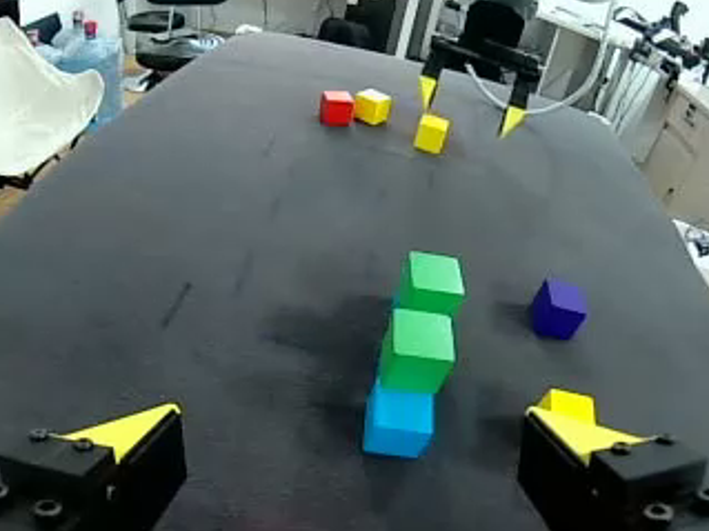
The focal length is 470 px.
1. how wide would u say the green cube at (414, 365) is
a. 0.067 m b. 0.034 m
b.
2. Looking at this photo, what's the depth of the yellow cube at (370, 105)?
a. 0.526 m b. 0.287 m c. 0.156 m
a.
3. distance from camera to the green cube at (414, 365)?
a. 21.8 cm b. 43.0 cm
a.
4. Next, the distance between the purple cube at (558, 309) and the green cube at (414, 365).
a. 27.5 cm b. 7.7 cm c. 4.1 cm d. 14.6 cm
d.
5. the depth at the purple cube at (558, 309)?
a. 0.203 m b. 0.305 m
b.
